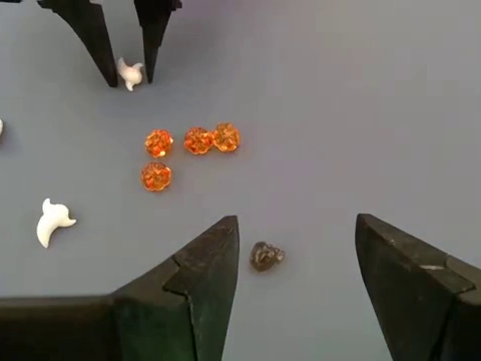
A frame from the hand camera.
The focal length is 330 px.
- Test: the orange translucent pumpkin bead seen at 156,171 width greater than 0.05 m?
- Nope.
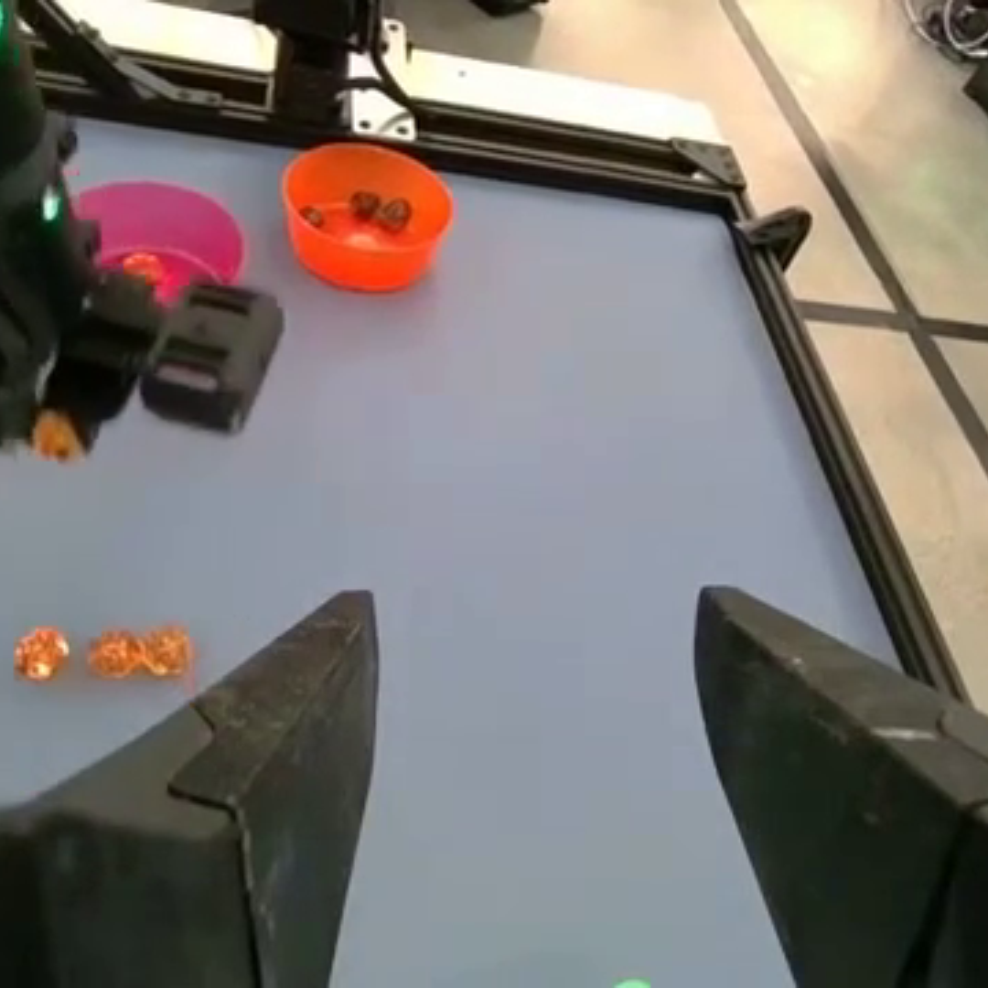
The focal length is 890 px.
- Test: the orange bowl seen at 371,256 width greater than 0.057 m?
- Yep.
